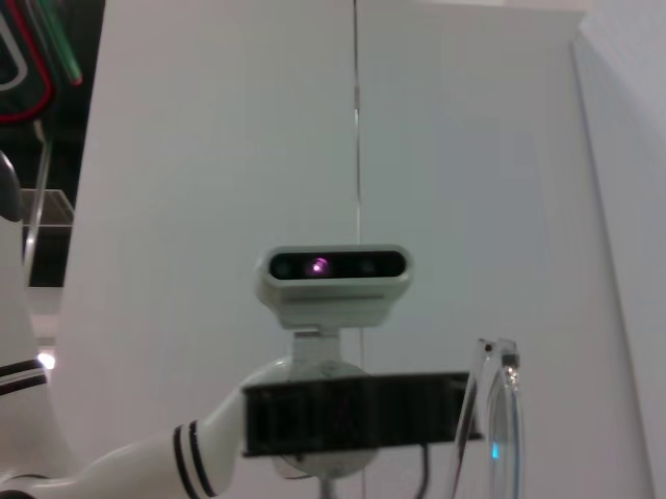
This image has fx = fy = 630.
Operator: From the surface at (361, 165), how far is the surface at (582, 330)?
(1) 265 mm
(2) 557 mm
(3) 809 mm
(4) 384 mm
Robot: 4
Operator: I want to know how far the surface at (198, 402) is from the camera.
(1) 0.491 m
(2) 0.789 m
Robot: 2
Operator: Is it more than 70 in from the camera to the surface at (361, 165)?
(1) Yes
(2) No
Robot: 2
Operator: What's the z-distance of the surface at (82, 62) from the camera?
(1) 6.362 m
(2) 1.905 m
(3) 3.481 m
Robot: 3
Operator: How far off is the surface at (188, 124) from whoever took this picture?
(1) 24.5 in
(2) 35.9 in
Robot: 2
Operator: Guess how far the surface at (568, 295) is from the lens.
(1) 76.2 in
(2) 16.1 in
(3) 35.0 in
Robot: 3
